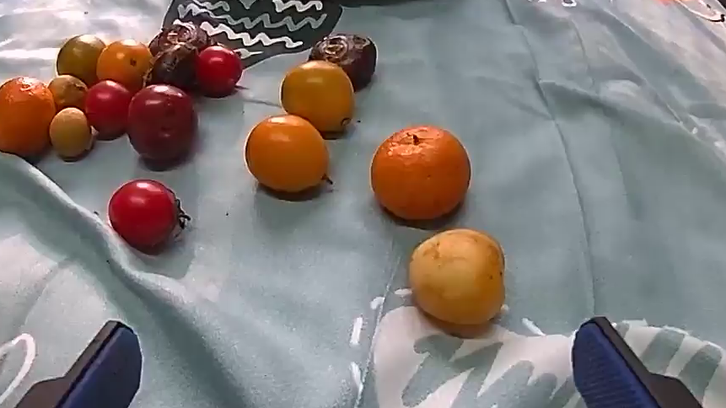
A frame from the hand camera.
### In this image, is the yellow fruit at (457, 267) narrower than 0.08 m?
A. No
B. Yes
B.

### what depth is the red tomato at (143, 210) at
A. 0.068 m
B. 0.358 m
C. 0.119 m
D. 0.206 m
D.

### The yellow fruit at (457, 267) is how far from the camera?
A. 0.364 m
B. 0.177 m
B.

